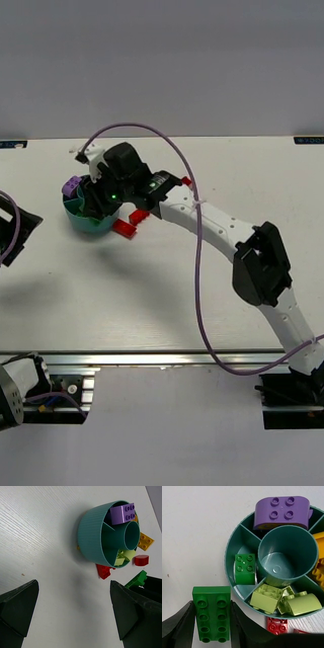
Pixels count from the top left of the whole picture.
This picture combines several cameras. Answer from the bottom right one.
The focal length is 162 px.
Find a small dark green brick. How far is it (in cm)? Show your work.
Location: (245, 569)
Endpoints: (244, 553), (244, 584)
Apparent span = 584 - 553 = 31 px
True span: about 4.9 cm
Distance from the camera = focal length * true span / apparent span = 162 * 4.9 / 31 = 25.6 cm
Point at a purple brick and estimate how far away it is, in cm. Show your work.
Location: (281, 511)
Endpoints: (254, 513), (312, 512)
Apparent span = sqrt((312 - 254)^2 + (513 - 512)^2) = 58 px
True span: about 6.6 cm
Distance from the camera = focal length * true span / apparent span = 162 * 6.6 / 58 = 18.4 cm
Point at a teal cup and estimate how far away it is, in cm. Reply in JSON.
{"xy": [229, 579], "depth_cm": 21.6}
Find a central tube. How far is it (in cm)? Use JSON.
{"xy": [287, 554], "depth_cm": 24.8}
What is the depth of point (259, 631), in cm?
8.2
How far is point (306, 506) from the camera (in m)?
0.175
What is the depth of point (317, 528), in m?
0.208
